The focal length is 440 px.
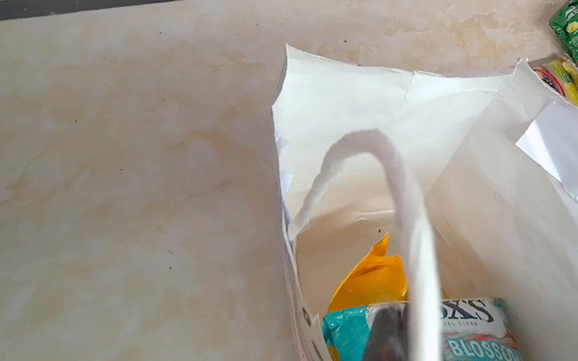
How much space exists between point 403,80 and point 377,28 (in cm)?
35.9

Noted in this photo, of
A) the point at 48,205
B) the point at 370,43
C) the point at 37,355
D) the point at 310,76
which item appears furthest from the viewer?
the point at 370,43

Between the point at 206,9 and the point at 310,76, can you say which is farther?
the point at 206,9

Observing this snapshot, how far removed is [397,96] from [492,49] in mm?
396

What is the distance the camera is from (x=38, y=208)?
444 millimetres

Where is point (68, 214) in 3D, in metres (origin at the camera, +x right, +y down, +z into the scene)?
(-0.178, 0.020, 0.441)

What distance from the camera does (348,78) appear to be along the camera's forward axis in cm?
19.1

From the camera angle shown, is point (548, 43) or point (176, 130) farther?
point (548, 43)

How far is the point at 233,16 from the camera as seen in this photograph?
529mm

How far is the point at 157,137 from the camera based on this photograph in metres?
0.470

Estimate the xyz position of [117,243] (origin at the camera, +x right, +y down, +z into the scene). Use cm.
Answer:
(-13.6, 4.3, 43.1)

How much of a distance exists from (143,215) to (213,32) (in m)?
0.204

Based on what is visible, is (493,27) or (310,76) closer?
(310,76)

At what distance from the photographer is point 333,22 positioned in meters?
0.528

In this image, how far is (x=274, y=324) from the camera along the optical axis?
40.2cm

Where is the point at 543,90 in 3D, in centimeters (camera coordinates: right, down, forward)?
(12.5, -4.0, 19.4)

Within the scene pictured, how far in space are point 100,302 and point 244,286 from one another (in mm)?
108

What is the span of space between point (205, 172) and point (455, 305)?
0.263 m

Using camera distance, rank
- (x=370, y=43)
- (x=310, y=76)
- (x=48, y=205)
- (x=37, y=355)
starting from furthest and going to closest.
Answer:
(x=370, y=43), (x=48, y=205), (x=37, y=355), (x=310, y=76)

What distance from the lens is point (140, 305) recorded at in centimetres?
41.2

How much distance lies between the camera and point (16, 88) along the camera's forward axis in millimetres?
490

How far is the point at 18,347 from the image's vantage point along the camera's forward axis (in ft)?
1.328

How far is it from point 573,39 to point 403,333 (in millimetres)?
565
